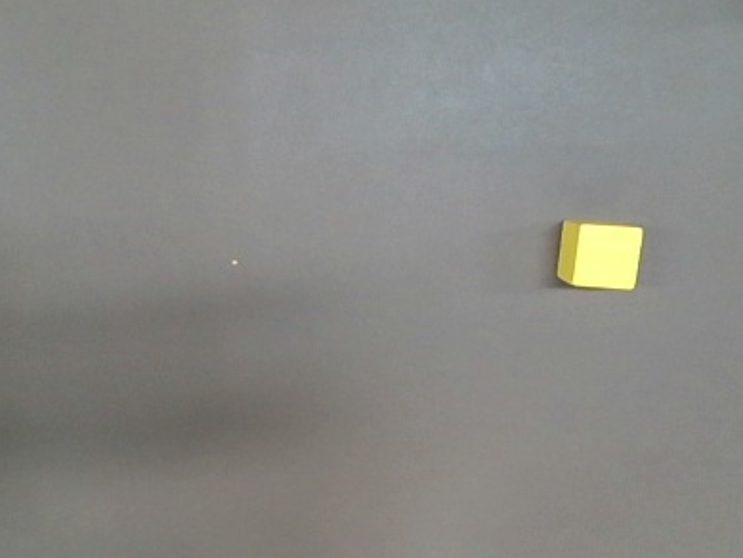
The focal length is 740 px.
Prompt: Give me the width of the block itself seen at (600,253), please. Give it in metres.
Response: around 0.059 m

